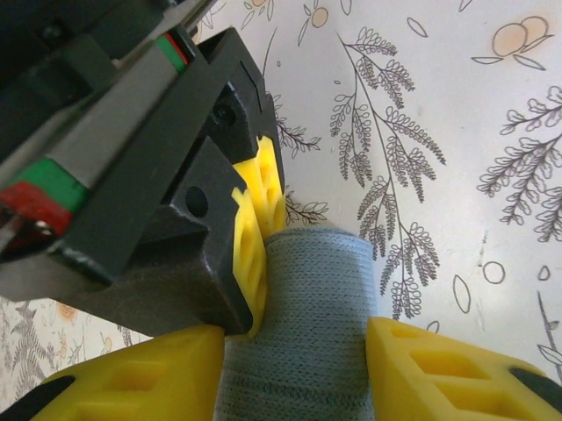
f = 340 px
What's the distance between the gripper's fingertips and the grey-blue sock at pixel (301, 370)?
About 0.010 metres

